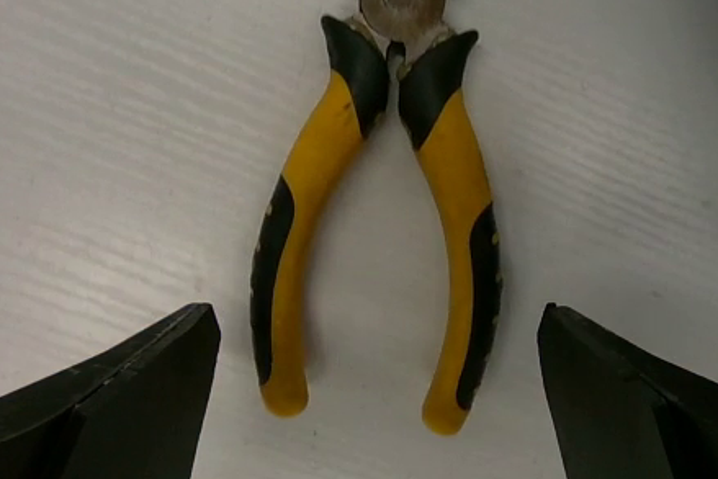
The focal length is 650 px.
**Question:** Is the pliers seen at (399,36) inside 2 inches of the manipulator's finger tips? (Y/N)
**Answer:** N

